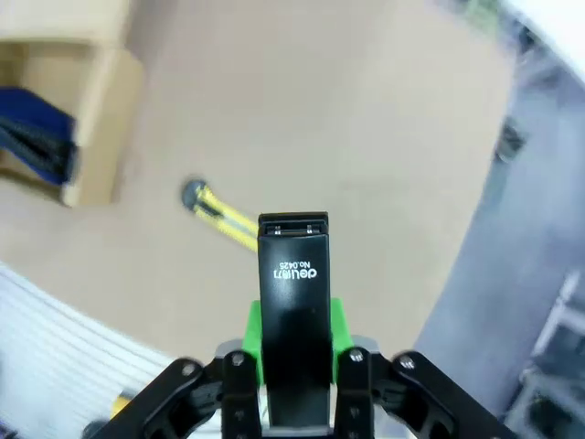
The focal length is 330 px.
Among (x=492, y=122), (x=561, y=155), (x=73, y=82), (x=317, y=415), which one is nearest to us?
(x=317, y=415)

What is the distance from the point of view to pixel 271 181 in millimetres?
391

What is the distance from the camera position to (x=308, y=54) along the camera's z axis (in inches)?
14.60

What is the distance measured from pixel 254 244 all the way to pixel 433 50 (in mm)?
352

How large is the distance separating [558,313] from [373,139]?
72.16 inches

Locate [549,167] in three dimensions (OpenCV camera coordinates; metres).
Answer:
(1.295, -0.290, 1.302)

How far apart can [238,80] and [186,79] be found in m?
0.07

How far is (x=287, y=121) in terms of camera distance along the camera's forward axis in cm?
38.2

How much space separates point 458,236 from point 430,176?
0.09 m

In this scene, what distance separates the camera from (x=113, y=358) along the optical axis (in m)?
0.54

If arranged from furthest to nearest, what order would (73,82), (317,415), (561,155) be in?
(561,155) > (73,82) > (317,415)

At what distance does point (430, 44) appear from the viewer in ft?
1.23

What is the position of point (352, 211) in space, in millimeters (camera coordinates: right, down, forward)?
(72, -17, 402)

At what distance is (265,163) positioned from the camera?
388mm

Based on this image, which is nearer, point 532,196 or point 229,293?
point 229,293

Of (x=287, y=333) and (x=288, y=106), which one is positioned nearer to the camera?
(x=287, y=333)

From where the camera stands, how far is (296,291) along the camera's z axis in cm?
11.9

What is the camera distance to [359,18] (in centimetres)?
36.6

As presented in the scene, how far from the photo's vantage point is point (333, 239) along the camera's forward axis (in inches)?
15.95

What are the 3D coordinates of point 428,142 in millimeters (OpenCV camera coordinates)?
(175, -107, 396)

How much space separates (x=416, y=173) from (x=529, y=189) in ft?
4.40

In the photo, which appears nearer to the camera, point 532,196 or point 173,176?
point 173,176

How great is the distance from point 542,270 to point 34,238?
1960 millimetres
